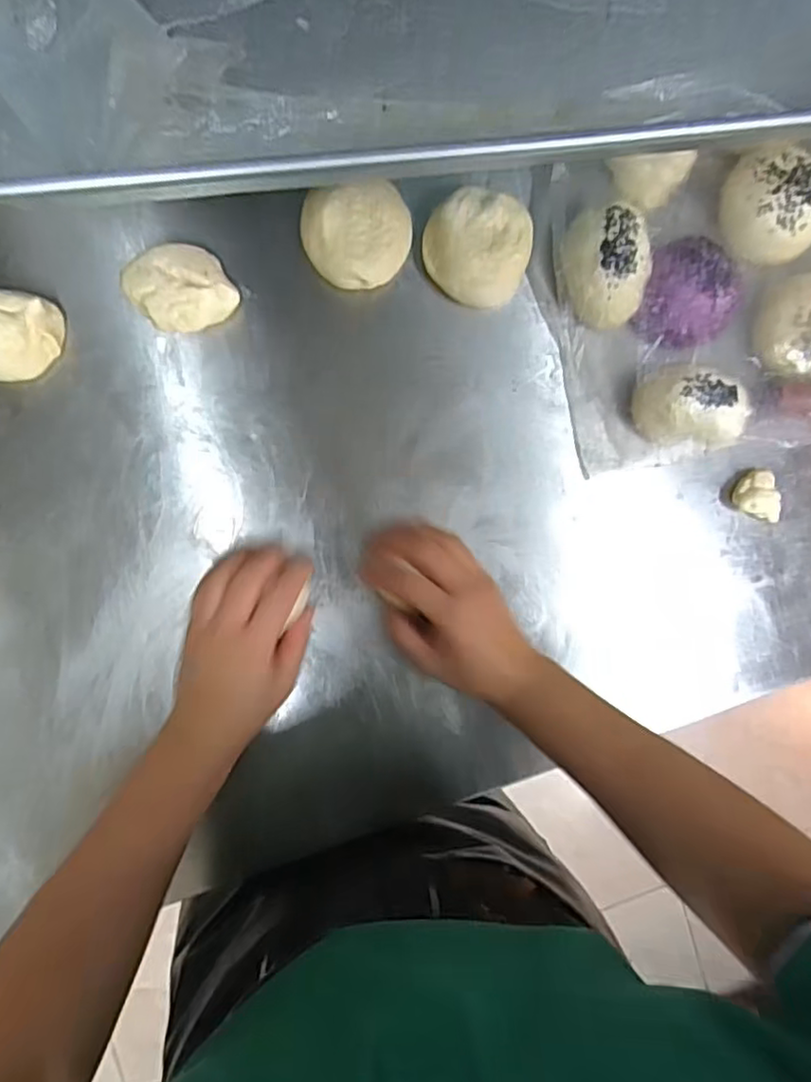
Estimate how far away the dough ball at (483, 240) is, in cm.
47.8
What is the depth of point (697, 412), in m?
0.450
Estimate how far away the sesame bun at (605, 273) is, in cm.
47.0
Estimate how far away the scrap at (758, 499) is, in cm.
49.7
